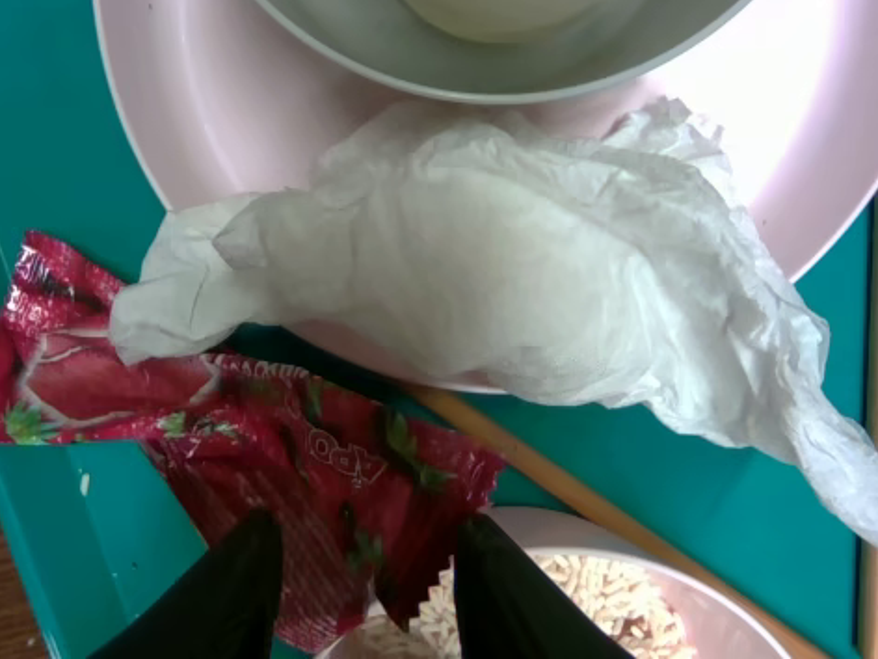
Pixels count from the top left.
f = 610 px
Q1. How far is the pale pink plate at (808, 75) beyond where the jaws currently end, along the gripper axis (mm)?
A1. Around 84 mm

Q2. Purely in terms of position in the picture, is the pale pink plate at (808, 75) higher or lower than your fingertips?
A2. Higher

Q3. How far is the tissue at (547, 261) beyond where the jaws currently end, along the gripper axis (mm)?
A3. Around 30 mm

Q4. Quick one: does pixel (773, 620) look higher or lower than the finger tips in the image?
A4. Lower

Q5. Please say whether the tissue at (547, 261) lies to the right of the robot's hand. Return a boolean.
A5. True

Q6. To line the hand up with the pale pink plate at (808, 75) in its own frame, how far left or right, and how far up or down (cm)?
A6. Right by 10.5 cm and up by 6.3 cm

